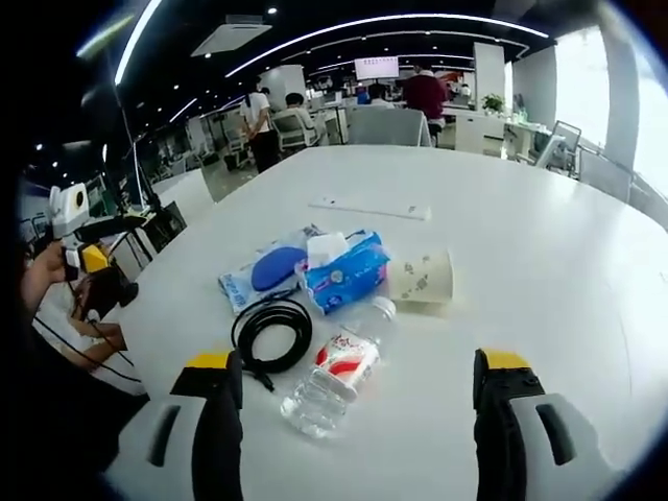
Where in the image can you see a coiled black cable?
(271, 334)

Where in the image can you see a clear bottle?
(336, 365)

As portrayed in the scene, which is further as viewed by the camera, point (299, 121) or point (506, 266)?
point (299, 121)

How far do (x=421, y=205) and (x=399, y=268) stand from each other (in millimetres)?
281

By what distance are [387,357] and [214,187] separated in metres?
4.50

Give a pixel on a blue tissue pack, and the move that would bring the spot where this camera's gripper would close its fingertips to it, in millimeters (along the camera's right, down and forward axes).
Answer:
(342, 278), offset (-24, -23, 192)

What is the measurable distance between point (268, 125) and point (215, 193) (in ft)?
5.17

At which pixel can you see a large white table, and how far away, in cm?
(543, 261), 31.0 cm

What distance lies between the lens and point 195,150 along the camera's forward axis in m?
4.34

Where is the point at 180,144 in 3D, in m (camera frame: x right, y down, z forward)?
(-4.463, -2.881, 3.907)

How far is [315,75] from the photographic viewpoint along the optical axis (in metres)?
2.85

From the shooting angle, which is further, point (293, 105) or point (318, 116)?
point (318, 116)

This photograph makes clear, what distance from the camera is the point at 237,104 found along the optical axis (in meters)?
4.26

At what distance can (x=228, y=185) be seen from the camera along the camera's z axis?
3.42 meters

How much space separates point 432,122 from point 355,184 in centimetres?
224.9

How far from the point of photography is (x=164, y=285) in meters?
0.41

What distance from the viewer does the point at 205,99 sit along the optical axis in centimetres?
381.4

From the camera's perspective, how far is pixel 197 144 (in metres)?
4.31

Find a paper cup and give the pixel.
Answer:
(423, 278)

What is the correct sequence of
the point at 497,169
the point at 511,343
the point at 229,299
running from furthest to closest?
1. the point at 497,169
2. the point at 229,299
3. the point at 511,343

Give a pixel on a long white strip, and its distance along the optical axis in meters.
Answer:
(367,209), 0.514 meters

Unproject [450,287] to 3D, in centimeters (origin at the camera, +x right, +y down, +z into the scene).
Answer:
(12.0, 3.9, 25.2)

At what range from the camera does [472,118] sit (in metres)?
2.15
